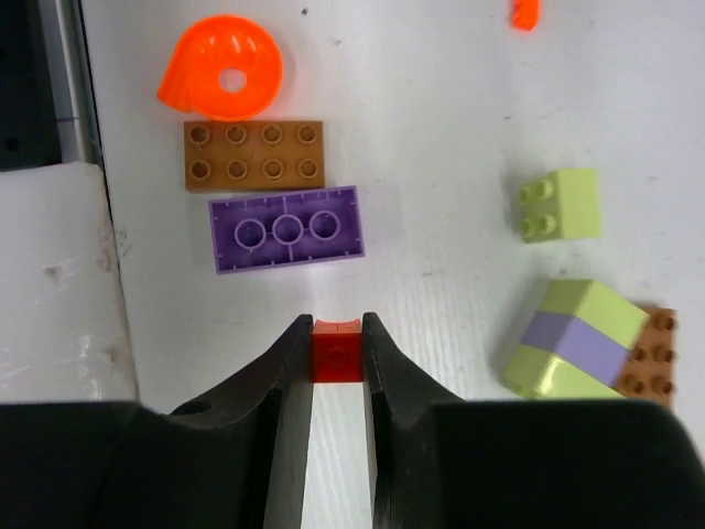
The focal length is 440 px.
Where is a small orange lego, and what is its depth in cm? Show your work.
Location: (336, 341)
Opposite edges: (336, 323), (338, 382)
Size in pixels = √((338 - 336)² + (382 - 323)²) = 59 px
Physical size ≈ 1.8 cm
Distance from the camera = focal length × physical size / size in pixels = 440 × 1.8 / 59 = 13.4 cm
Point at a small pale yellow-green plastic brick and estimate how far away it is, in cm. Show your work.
Location: (588, 300)
Opposite edges: (589, 323), (605, 286)
Size in pixels = √((605 - 589)² + (323 - 286)²) = 40 px
Physical size ≈ 1.9 cm
Distance from the camera = focal length × physical size / size in pixels = 440 × 1.9 / 40 = 20.9 cm
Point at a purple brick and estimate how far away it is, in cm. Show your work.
Location: (300, 226)
Opposite edges: (212, 237), (359, 220)
Size in pixels = √((359 - 212)² + (237 - 220)²) = 148 px
Physical size ≈ 6.3 cm
Distance from the camera = focal length × physical size / size in pixels = 440 × 6.3 / 148 = 18.7 cm
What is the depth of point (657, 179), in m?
0.234
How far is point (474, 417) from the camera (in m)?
0.033
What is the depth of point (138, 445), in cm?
3.6
